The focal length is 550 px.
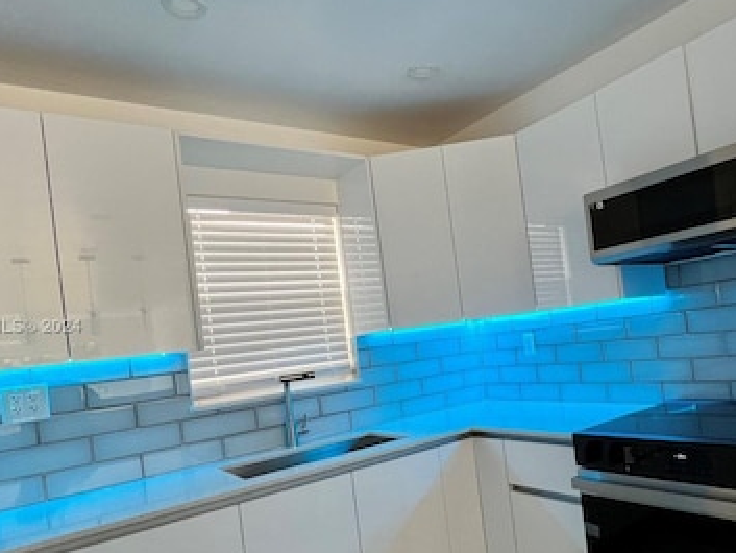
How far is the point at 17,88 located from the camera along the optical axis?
2.38m

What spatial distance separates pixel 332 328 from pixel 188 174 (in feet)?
3.06

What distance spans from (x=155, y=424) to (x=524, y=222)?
1.73 meters

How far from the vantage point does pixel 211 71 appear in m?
2.36

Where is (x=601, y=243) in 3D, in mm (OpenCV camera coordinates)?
(866, -121, 1918)

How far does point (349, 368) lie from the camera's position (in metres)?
2.84

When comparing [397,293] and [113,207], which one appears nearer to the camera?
[113,207]

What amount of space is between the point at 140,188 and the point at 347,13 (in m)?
0.93

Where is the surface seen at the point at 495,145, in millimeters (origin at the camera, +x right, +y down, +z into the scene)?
(610, -598, 2552)

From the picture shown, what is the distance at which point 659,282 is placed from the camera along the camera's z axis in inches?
82.5

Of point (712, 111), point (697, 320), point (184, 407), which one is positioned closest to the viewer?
point (712, 111)

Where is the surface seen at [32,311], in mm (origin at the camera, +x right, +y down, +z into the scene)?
(-982, 126, 1935)

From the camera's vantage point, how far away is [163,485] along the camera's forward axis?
2113 millimetres

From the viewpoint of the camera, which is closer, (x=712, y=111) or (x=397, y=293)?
(x=712, y=111)

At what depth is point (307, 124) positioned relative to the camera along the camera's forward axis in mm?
2902

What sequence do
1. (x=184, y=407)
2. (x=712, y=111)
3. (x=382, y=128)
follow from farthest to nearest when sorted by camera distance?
1. (x=382, y=128)
2. (x=184, y=407)
3. (x=712, y=111)

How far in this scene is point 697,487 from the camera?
4.49 ft

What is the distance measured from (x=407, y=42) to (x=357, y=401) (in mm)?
1624

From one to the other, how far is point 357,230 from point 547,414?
4.13 feet

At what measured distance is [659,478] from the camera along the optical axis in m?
1.48

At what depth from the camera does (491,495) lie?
2.24 metres

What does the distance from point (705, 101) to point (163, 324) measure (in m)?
1.97

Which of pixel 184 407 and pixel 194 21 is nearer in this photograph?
pixel 194 21
